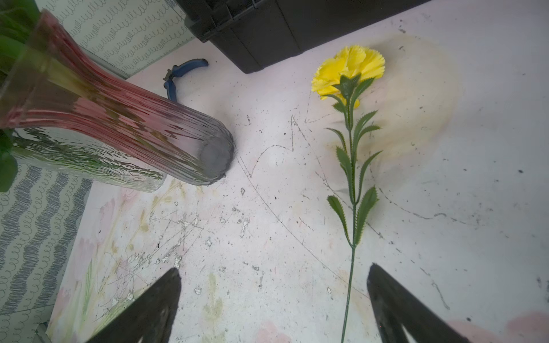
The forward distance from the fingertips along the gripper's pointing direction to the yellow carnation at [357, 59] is 14.8 cm.
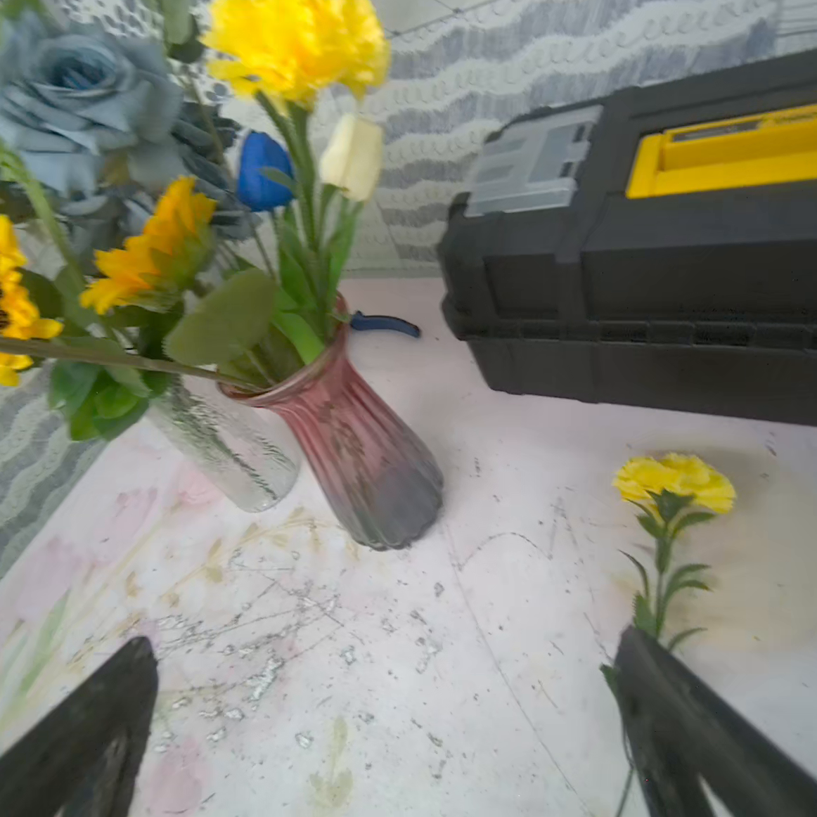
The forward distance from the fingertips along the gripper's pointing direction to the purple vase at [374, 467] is 23.5 cm.
